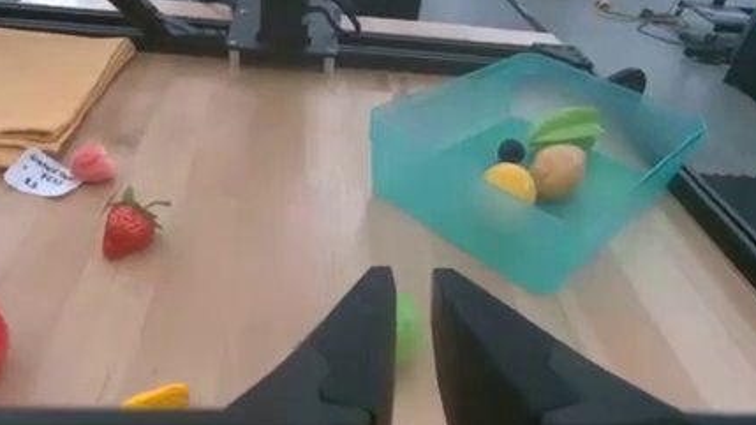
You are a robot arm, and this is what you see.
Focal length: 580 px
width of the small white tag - 3.2 centimetres
